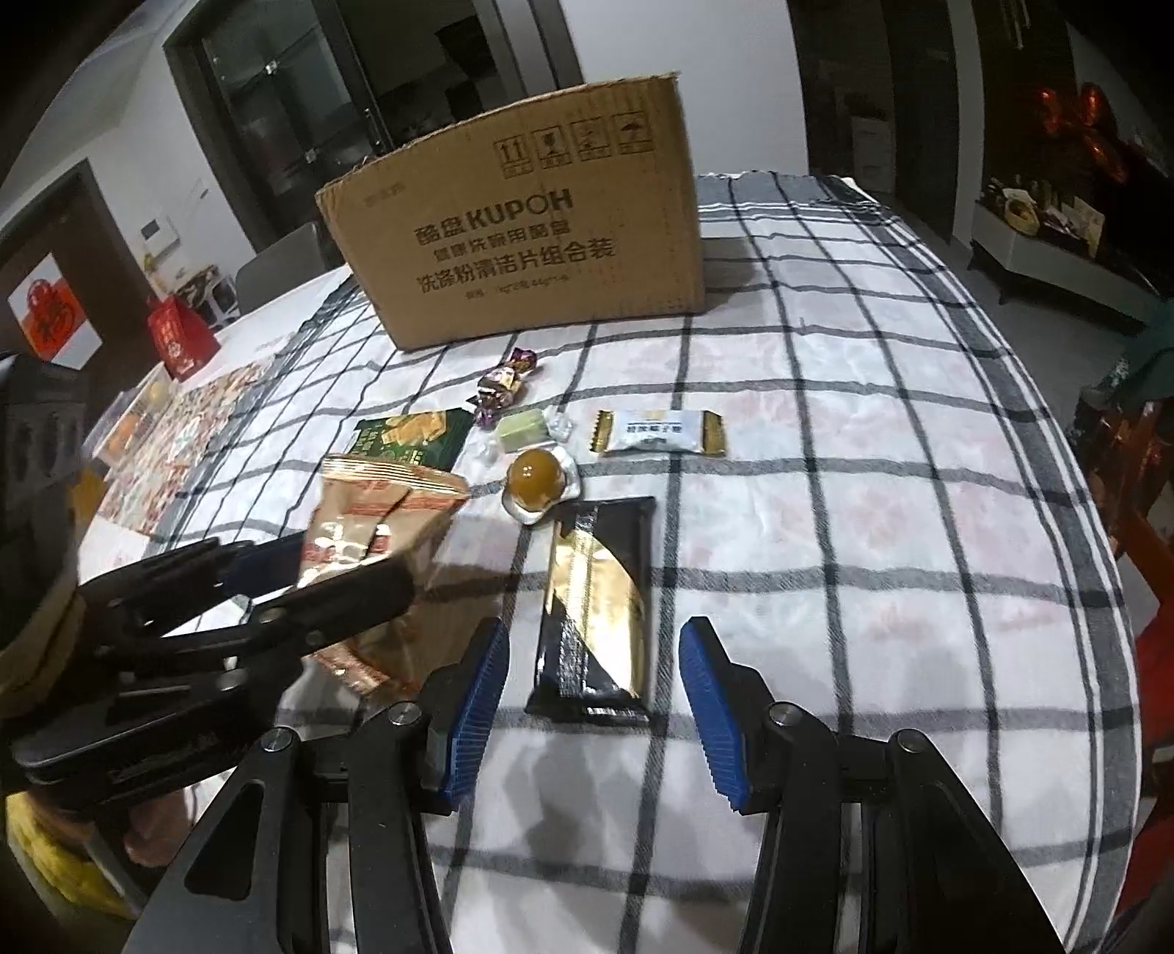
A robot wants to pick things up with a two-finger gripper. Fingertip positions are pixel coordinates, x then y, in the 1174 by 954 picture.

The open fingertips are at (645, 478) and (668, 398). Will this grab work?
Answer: Yes

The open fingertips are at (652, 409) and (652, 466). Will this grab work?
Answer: Yes

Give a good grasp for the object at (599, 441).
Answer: [[649, 475], [661, 401]]

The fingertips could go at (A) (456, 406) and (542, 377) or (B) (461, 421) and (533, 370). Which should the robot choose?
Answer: A

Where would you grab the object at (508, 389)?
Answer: [[456, 424], [543, 371]]

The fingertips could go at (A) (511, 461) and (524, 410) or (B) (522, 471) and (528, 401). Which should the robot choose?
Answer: A

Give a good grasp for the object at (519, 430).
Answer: [[463, 464], [605, 405]]

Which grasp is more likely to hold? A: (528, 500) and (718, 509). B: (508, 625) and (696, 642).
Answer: B

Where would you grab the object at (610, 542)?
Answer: [[523, 601], [682, 596]]

